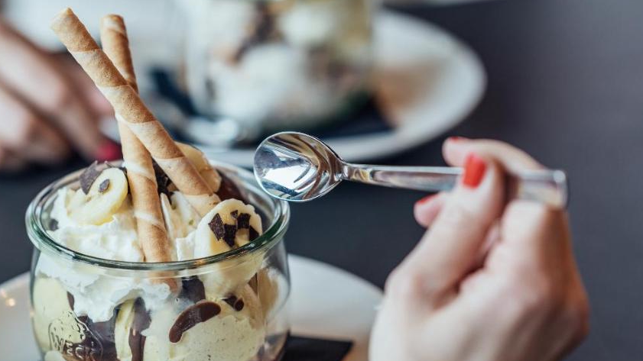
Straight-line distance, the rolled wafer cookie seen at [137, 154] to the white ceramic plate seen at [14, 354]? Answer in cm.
12.0 centimetres
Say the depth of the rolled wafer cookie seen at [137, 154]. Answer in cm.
62.3 centimetres
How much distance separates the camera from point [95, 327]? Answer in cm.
60.4 centimetres
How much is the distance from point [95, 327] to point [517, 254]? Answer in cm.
17.3 centimetres
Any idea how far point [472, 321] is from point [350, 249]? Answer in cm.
27.1 centimetres
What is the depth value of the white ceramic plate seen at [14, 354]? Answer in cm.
68.8 centimetres
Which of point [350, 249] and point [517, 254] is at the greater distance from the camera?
point [350, 249]
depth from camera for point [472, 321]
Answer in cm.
51.3 centimetres
